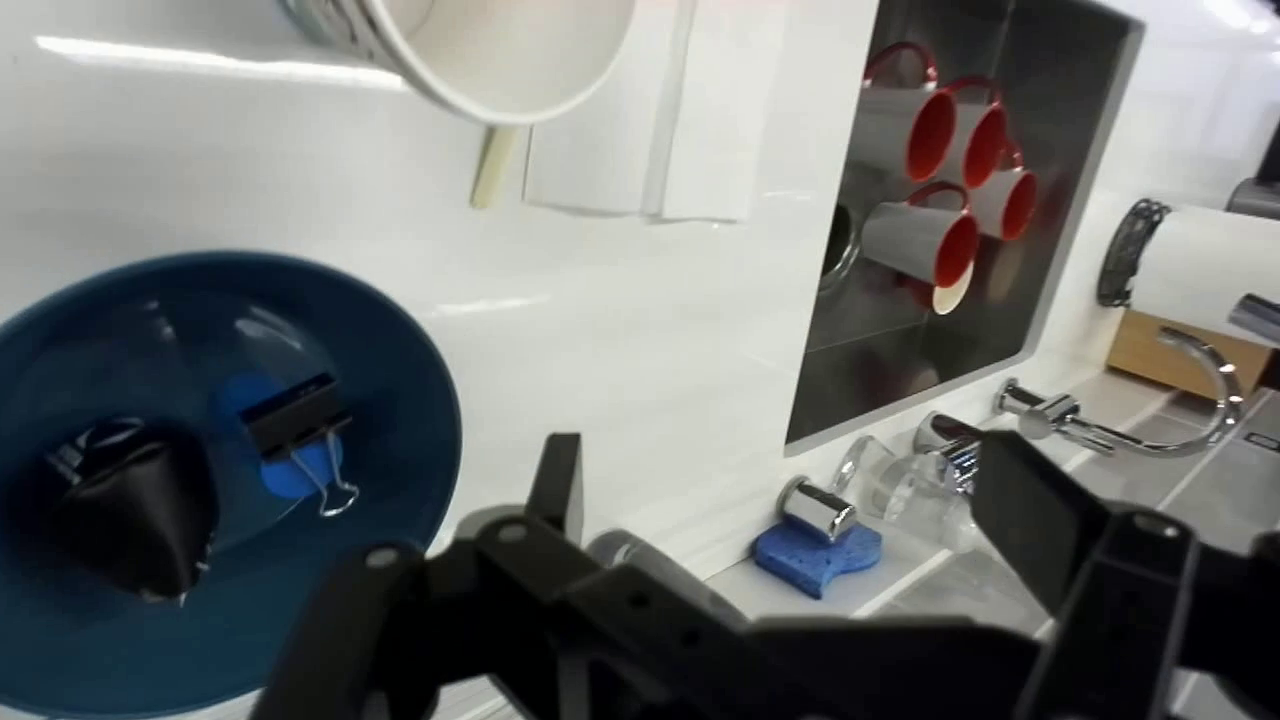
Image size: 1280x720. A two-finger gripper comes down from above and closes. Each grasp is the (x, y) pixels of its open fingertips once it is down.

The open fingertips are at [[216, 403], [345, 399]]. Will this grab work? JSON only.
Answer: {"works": true}

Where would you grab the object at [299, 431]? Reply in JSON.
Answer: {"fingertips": [[222, 373], [344, 486]]}

